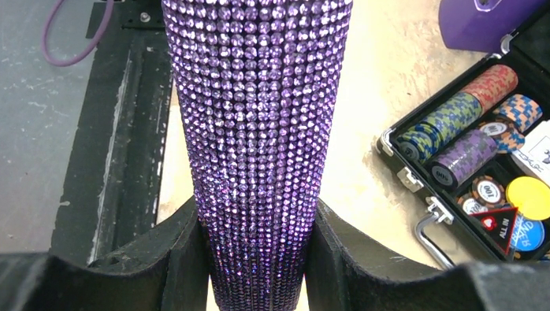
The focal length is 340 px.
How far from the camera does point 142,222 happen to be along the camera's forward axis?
1.252 feet

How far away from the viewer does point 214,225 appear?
96 mm

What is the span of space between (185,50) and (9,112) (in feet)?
1.568

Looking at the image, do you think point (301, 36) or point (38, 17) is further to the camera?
point (38, 17)

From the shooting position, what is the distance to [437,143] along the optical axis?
393 mm

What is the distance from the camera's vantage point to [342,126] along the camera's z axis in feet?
1.446

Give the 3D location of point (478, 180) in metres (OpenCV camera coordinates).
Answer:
(0.235, 0.029, 0.403)

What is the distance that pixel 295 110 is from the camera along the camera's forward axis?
0.236 ft

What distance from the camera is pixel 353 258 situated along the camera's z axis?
7.6 cm

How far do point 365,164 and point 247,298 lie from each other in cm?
33.3

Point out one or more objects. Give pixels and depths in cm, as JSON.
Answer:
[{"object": "glittery purple microphone", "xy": [259, 120], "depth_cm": 7.2}]

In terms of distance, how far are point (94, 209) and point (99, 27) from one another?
0.862 ft

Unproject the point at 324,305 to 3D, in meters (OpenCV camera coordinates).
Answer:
(0.013, 0.041, 0.093)

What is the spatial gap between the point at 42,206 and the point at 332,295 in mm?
409

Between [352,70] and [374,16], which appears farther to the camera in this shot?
[374,16]

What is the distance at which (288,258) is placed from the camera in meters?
0.104

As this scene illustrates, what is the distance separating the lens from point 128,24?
47.3 cm

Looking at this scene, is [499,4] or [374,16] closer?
[499,4]
